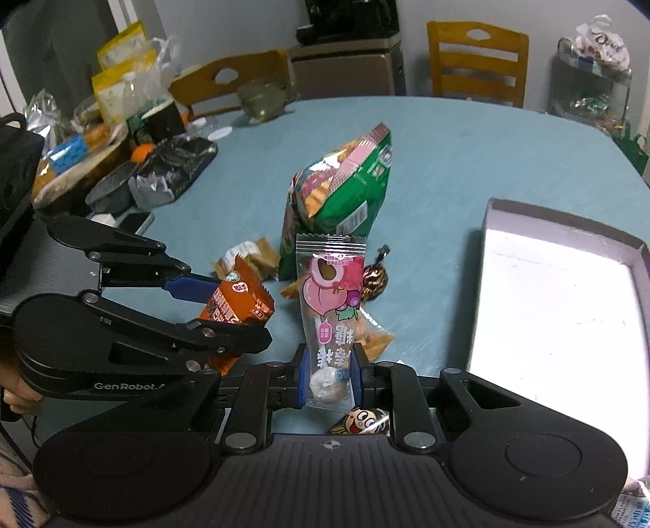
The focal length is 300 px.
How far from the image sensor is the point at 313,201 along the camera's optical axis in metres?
0.19

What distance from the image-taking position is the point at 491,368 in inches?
7.29

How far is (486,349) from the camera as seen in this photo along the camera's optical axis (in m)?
0.20

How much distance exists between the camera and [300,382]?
0.10 metres

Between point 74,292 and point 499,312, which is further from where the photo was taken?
point 499,312

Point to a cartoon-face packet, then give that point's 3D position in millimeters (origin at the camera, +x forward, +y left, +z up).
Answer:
[361, 422], at (171, -17, -90)

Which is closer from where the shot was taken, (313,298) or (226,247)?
(313,298)

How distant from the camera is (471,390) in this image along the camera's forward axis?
3.08 inches

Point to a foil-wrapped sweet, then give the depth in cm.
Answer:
[373, 280], 23.9 cm

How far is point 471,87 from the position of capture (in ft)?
3.21

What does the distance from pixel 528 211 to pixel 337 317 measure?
0.22 metres

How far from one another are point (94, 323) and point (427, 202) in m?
0.31

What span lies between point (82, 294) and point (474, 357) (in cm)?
23.9

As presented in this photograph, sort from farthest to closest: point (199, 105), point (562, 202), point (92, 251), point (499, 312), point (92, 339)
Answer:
point (199, 105) → point (562, 202) → point (499, 312) → point (92, 251) → point (92, 339)

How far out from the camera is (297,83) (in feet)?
3.42

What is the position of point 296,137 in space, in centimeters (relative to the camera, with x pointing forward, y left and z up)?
(47.8, 6.2, 23.9)

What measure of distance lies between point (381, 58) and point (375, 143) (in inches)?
36.88

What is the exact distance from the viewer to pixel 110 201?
1.346 ft

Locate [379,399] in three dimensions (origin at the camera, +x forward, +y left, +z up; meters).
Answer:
(0.092, -0.015, -0.040)
